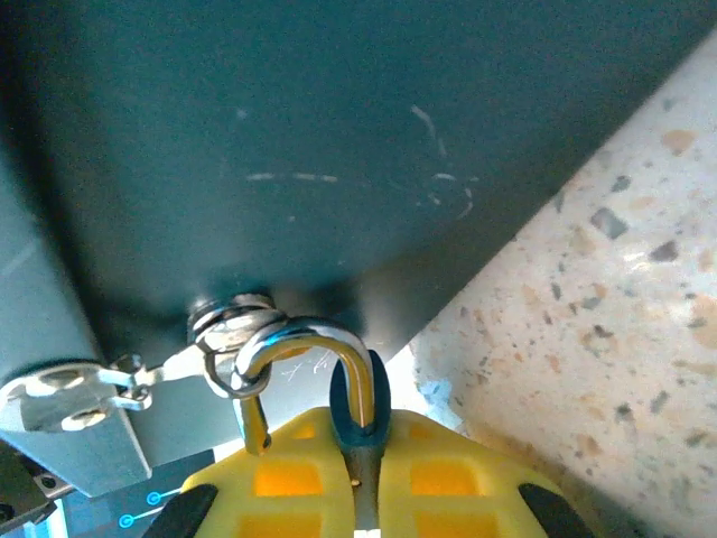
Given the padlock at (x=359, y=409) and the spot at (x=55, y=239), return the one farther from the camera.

The padlock at (x=359, y=409).

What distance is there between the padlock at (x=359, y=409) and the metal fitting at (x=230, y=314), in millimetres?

28 mm.

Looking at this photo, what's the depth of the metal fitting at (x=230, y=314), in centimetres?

6.0 cm.

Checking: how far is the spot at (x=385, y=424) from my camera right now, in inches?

3.0 in.

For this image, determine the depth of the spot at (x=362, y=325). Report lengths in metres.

0.083 m.

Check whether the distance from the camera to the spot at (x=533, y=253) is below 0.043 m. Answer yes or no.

No.

